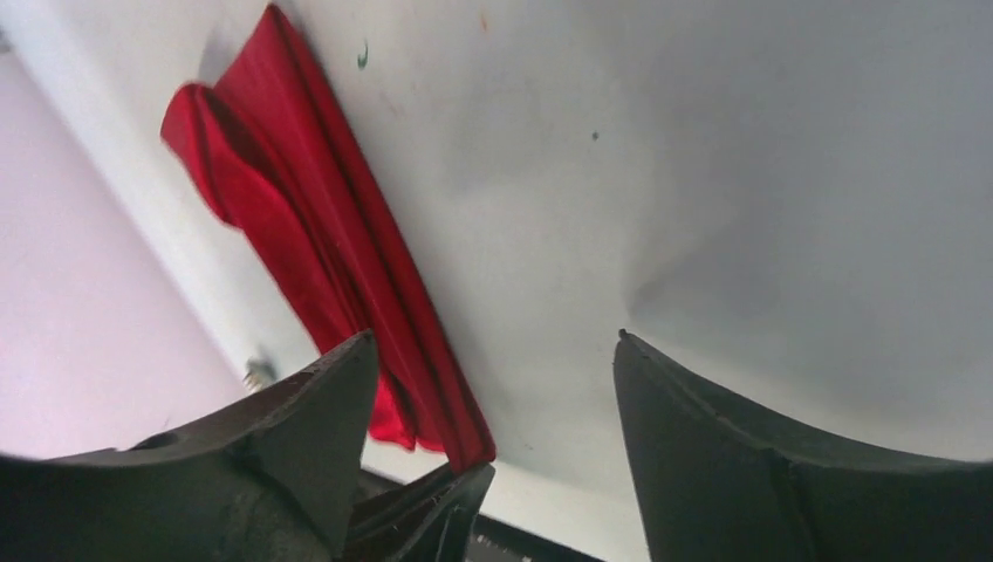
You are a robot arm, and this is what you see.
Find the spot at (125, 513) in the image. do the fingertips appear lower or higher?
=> higher
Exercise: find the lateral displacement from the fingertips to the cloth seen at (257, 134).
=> 124 mm to the left
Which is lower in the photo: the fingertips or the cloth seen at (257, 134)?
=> the fingertips
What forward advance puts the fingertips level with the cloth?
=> roughly 141 mm
